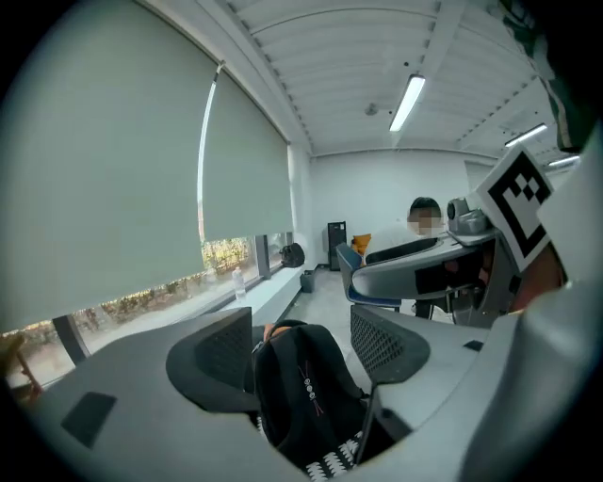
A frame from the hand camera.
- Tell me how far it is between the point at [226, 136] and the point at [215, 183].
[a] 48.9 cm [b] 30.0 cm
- [a] 48.9 cm
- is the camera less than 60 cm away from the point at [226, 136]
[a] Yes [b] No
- [b] No
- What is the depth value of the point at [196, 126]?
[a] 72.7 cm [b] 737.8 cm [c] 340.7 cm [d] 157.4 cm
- [a] 72.7 cm
